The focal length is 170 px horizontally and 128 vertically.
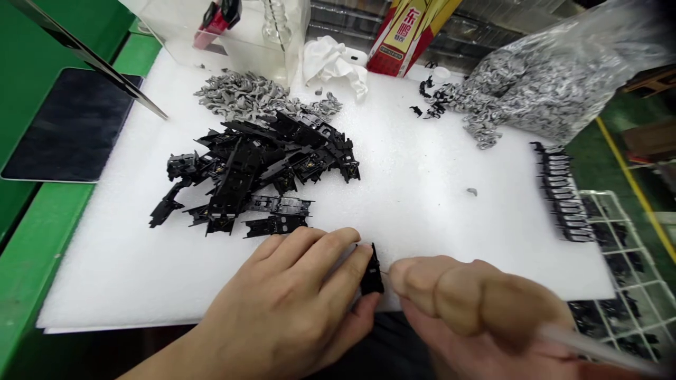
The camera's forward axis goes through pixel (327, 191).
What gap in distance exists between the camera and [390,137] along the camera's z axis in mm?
216

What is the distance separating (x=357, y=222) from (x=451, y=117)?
0.245m

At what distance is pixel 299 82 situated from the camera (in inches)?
8.37

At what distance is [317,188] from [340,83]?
192 millimetres

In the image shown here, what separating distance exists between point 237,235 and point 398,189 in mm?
182

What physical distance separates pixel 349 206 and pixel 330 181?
0.138 feet

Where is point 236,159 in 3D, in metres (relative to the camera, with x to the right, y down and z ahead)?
(-0.069, -0.032, 0.127)

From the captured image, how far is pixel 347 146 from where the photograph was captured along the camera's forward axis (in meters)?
0.175

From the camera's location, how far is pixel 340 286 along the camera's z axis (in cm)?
11.5

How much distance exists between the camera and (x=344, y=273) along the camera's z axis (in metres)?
0.124

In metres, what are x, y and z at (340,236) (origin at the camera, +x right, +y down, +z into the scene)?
(0.010, 0.046, 0.127)

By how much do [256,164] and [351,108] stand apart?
0.165m

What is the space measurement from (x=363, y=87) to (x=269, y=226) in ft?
0.795

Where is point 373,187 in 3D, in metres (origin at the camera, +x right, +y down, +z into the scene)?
(0.052, -0.006, 0.193)

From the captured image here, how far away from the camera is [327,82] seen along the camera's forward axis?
219mm

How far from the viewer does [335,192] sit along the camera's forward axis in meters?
0.184

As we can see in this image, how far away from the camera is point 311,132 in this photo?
160 mm

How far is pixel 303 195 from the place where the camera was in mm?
177
